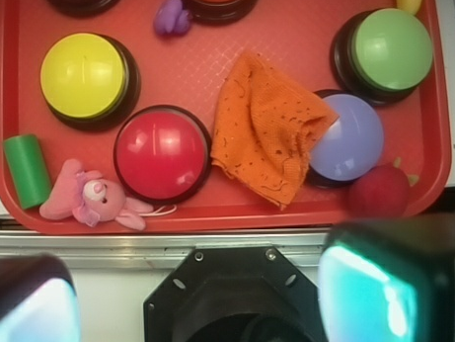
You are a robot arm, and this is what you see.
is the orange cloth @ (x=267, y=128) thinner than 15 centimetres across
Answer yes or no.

Yes

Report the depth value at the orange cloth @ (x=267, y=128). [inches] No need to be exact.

Close to 10 inches.

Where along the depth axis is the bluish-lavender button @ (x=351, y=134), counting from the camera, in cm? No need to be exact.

26 centimetres.

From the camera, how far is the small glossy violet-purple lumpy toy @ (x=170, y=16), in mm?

Approximately 275 millimetres.

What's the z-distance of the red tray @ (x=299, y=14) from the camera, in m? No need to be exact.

0.30 metres.

